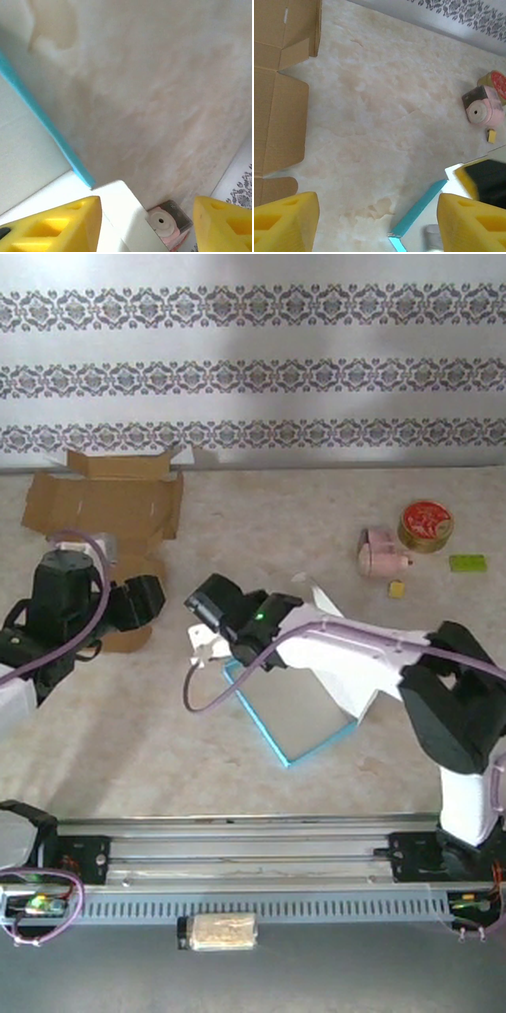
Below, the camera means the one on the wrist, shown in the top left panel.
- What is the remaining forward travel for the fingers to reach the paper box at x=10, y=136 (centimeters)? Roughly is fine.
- About 5 centimeters.
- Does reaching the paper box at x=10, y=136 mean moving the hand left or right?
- Left, no doubt.
